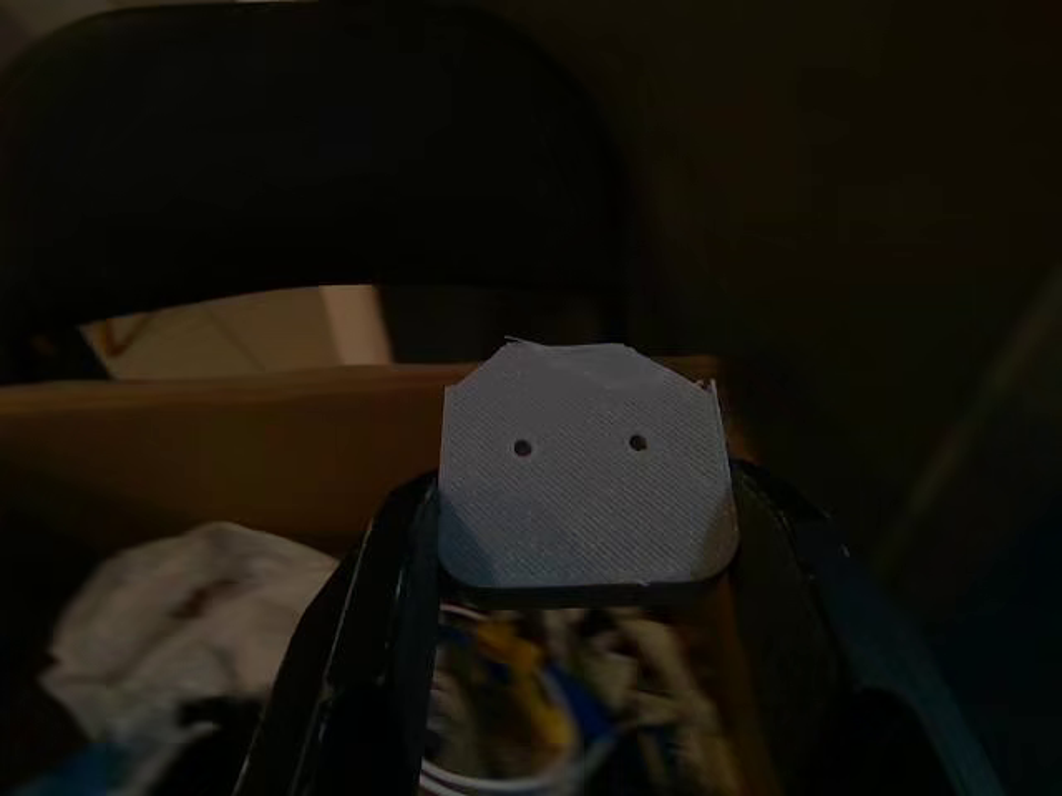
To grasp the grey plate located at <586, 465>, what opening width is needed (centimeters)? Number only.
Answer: 4.6
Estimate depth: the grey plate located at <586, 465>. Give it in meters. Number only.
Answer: 0.107
